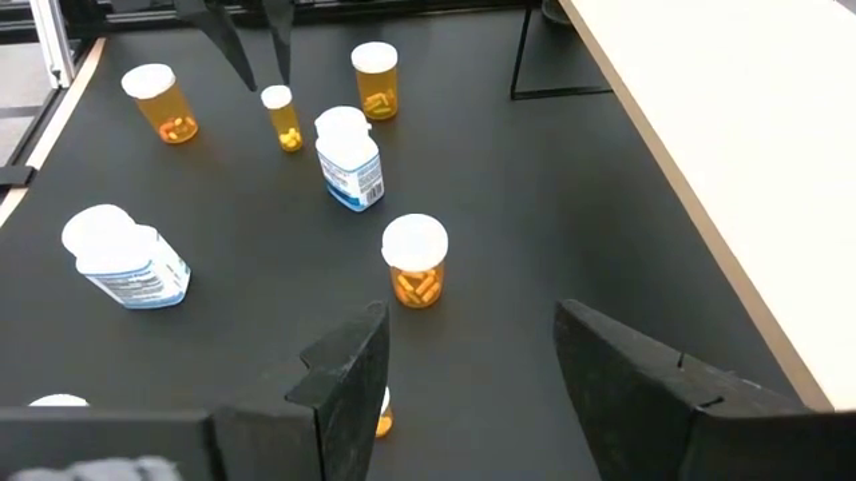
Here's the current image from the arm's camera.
Question: Planning a pinch grasp: is the white-capped medicine bottle @ 129,261 narrower than the 10 centimeters finger gap?
A: No B: Yes
Answer: B

Question: Please give distance of the tiny translucent orange pill bottle @ 415,247 from the white-capped medicine bottle @ 129,261.
A: 3.6 centimeters B: 6.3 centimeters C: 19.8 centimeters D: 11.2 centimeters
Answer: C

Question: longest dimension the white-capped medicine bottle @ 129,261
A: 9.2 centimeters B: 17.6 centimeters C: 4.8 centimeters
Answer: A

Question: Along the viewing direction, how far away is the tiny translucent orange pill bottle @ 415,247?
A: 15.5 centimeters B: 29.3 centimeters C: 8.2 centimeters
Answer: B

Question: What's the distance from my viewpoint to the white-capped medicine bottle @ 129,261?
A: 61.6 centimeters B: 29.6 centimeters
Answer: B

Question: Ignore everything else; how wide is the tiny translucent orange pill bottle @ 415,247?
A: 3.8 centimeters B: 6.2 centimeters C: 2.4 centimeters D: 1.4 centimeters
Answer: A

